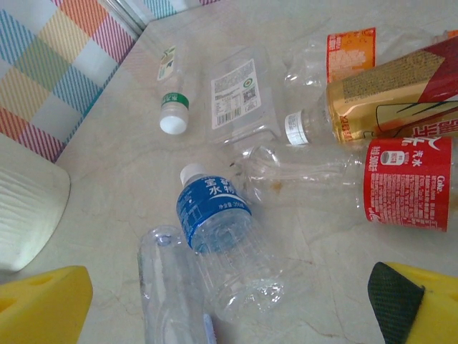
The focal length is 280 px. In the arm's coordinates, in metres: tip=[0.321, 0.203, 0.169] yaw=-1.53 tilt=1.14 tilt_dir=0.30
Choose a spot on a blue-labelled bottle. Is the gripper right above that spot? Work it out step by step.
Blue-labelled bottle: pixel (244, 284)
Spot straight below the gripper: (337, 327)
Offset right in the picture ≈ -0.073 m
Offset up in the picture ≈ 0.038 m
Picture right, in the arm's axes = (cos(yaw), sin(yaw)) = (cos(-1.53), sin(-1.53)) = (0.041, -0.999)
Picture up, in the arm's axes = (-sin(yaw), cos(yaw)) = (0.999, 0.041)
Move = offset right * picture right + offset up * picture up = -0.073 * (0.041, -0.999) + 0.038 * (0.999, 0.041) = (0.035, 0.074) m
New position = tip + move = (0.321, 0.203) + (0.035, 0.074) = (0.356, 0.277) m
Distance to move = sqrt(0.035^2 + 0.074^2) = 0.082 m
Lined up (within 0.02 m)? 0.082 >= 0.02, so no
